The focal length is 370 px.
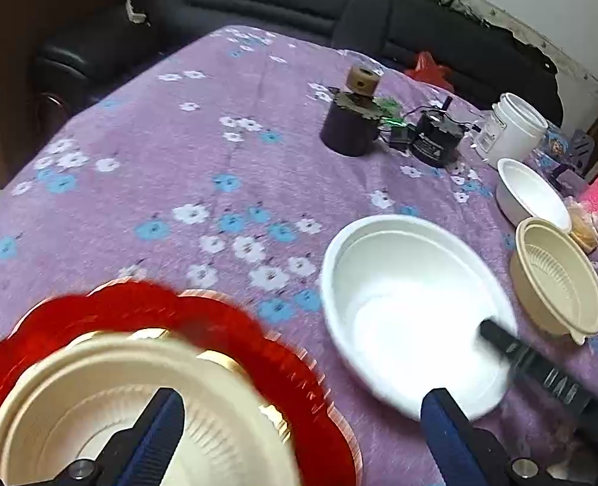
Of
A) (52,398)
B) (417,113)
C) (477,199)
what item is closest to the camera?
(52,398)

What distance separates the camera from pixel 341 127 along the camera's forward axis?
37.9 cm

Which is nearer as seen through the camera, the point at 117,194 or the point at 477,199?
the point at 117,194

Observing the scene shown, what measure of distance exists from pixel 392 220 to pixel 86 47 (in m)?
1.23

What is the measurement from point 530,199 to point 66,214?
54.8cm

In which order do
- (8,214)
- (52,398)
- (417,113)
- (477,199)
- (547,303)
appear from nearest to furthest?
(52,398), (8,214), (547,303), (477,199), (417,113)

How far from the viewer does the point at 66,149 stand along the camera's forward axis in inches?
11.22

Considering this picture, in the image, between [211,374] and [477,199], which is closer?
[211,374]

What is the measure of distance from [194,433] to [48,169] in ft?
0.84

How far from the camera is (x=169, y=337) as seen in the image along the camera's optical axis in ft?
0.57

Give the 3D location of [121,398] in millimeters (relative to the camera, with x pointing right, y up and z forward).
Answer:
(-92, -77, 160)

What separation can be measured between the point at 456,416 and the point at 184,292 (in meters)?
0.19

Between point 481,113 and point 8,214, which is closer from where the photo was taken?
point 8,214

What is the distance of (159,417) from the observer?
8.8 centimetres

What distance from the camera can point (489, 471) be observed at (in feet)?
0.20

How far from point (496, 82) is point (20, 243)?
160.6 centimetres

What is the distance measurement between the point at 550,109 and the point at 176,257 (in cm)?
168.0

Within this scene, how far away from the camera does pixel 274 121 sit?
15.88 inches

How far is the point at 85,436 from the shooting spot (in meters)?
0.15

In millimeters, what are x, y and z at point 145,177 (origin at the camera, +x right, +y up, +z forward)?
(-130, 59, 292)

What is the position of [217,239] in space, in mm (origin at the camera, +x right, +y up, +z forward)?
(-61, 3, 273)

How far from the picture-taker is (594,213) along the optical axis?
0.45 metres

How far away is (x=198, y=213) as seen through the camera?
0.28 metres
